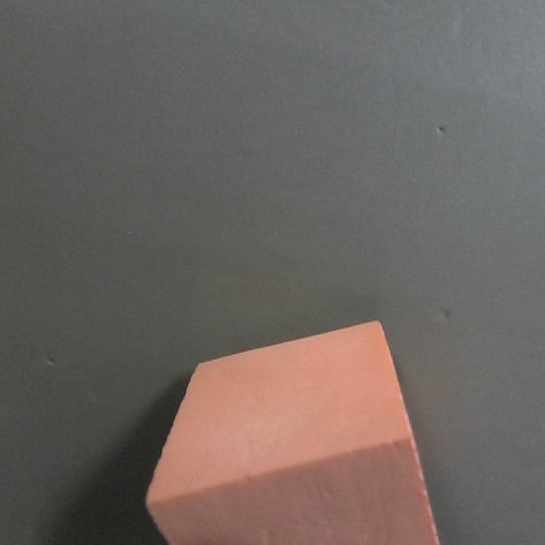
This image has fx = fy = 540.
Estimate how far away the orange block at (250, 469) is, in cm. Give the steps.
Physical span ≈ 6.1 cm
Edge pixels: (148, 494), (410, 431)
Span in pixels = √((410 − 148)² + (494 − 431)²) = 269 px
Depth = focal length × physical span ÷ span in pixels = 540 × 6.1 ÷ 269 = 12.2 cm
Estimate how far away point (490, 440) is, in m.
0.202
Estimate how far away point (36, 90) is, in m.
0.183
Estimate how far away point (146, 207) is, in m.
0.188
